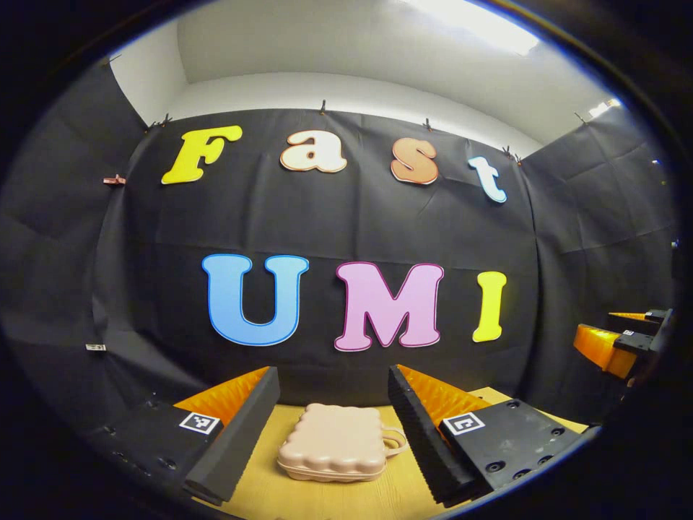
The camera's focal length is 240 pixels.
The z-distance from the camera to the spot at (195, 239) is 0.64 m.
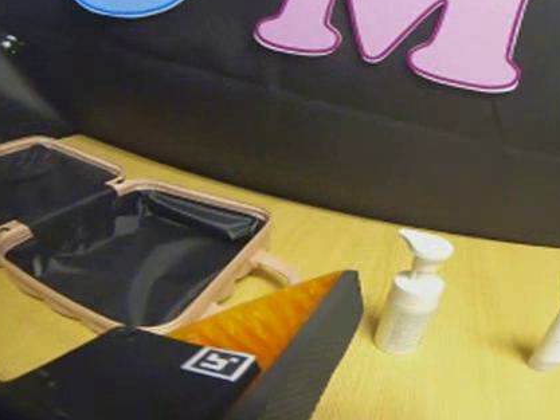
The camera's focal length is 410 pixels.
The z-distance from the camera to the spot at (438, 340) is 0.42 m.
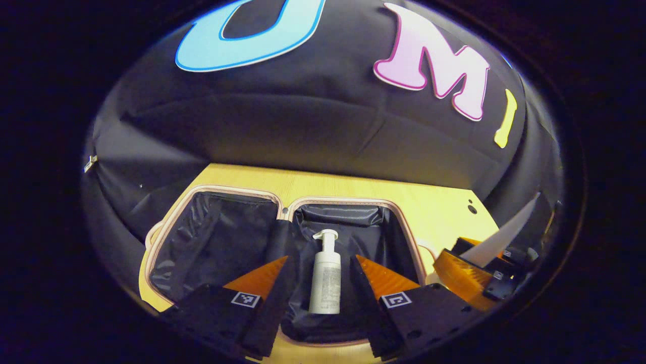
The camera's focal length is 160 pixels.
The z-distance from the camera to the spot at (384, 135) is 0.34 m.
